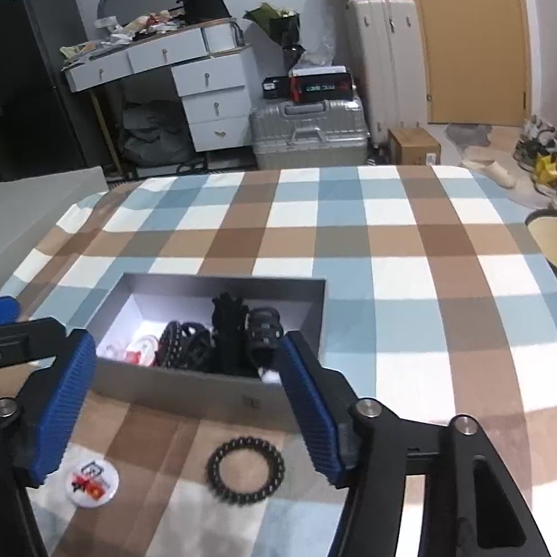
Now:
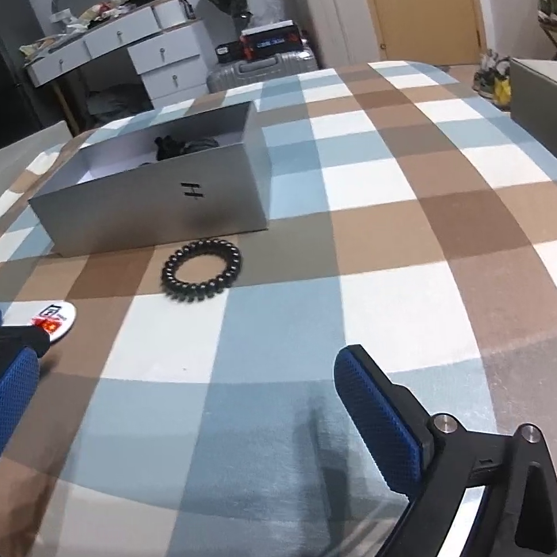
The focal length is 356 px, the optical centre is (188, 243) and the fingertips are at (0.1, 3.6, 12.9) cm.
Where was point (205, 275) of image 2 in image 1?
[249, 481]
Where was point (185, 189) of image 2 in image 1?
[244, 398]
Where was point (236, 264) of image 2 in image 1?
[279, 477]
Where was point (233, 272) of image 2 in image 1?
[275, 485]
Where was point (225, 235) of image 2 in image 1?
[273, 432]
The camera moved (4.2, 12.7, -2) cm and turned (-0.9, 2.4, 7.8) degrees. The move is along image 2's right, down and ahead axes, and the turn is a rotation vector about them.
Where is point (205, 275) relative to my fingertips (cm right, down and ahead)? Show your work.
In image 1: (249, 481)
Lens distortion: too large to triangulate
Estimated depth ≈ 22.4 cm
Right of the camera = (x − centre x) × depth / focal length = (205 − 188) × 22.4 / 356 = 1.1 cm
Down from the camera = (y − centre y) × depth / focal length = (275 − 243) × 22.4 / 356 = 2.0 cm
Offset = (right, down, depth) − fingertips = (1.1, 2.0, 22.4) − (0.1, 3.6, 12.9) = (1.0, -1.6, 9.5) cm
Between the fingers? no
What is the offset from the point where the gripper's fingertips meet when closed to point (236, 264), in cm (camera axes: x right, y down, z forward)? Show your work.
In image 1: (279, 477)
Lens distortion: too large to triangulate
Estimated depth ≈ 21.1 cm
Right of the camera = (x − centre x) × depth / focal length = (236 − 188) × 21.1 / 356 = 2.8 cm
Down from the camera = (y − centre y) × depth / focal length = (264 − 243) × 21.1 / 356 = 1.2 cm
Offset = (right, down, depth) − fingertips = (2.8, 1.2, 21.1) − (0.1, 3.6, 12.9) = (2.7, -2.4, 8.2) cm
Between the fingers? no
